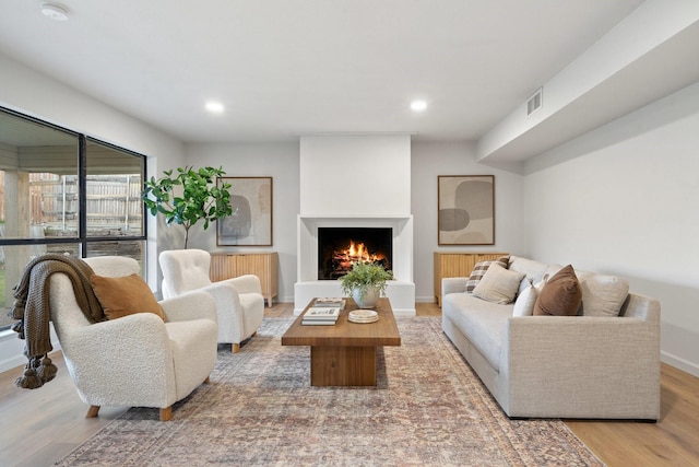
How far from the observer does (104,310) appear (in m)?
2.15

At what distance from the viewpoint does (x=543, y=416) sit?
2.07m

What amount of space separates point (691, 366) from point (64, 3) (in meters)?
4.83

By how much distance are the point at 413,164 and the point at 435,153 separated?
0.37m

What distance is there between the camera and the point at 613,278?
2246mm

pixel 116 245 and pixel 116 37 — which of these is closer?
pixel 116 37

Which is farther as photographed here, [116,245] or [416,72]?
[116,245]

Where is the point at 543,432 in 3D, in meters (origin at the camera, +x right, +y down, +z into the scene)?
(1.01, 1.03, 1.95)

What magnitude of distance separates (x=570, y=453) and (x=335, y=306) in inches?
73.4

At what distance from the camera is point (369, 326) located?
264 cm

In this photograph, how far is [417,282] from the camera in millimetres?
5652

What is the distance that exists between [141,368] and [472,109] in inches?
152

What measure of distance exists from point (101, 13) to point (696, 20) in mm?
3294

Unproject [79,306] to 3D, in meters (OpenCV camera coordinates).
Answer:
(-1.51, 0.41, 2.10)

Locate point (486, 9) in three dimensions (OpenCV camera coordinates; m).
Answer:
(0.82, -1.34, 2.25)

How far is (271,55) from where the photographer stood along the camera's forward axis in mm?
2855

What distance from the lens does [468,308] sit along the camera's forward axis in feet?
10.3

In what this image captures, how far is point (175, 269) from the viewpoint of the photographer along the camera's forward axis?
339cm

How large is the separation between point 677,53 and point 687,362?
2.19 metres

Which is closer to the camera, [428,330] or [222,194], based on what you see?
[428,330]

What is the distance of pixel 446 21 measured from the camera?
7.82 ft

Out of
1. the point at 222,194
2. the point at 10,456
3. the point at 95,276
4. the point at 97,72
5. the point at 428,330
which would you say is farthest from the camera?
the point at 222,194

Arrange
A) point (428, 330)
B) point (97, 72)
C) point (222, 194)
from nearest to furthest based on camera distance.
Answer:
point (97, 72)
point (428, 330)
point (222, 194)
